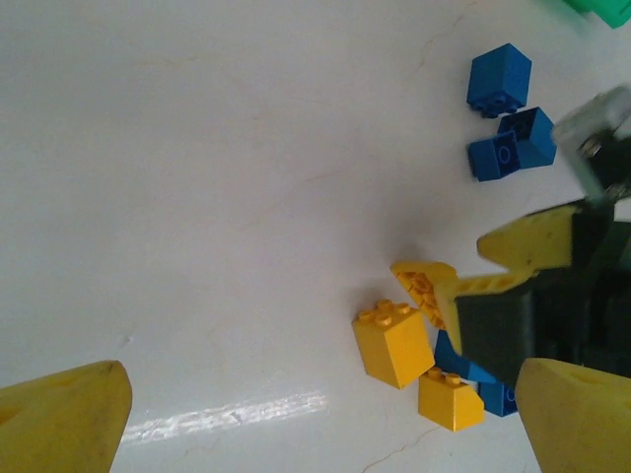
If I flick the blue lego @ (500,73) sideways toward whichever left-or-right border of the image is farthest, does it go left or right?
left
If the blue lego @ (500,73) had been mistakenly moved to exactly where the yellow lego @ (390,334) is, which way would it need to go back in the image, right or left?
right
